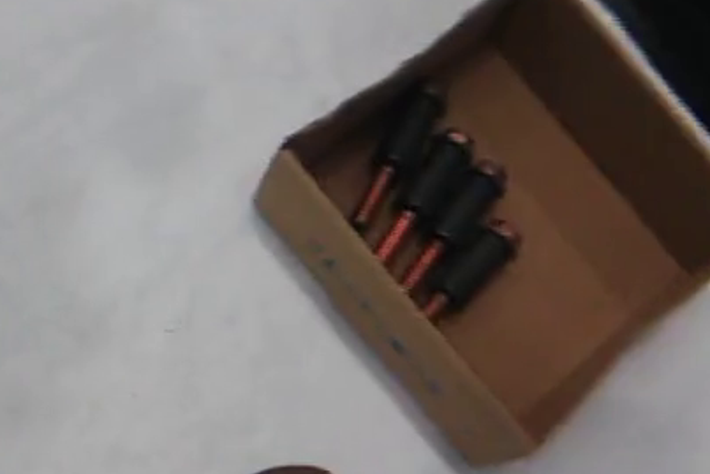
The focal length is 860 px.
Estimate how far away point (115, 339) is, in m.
0.328
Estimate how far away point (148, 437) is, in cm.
32.5
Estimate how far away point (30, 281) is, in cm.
32.6
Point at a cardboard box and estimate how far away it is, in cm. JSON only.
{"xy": [628, 208], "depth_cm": 39.0}
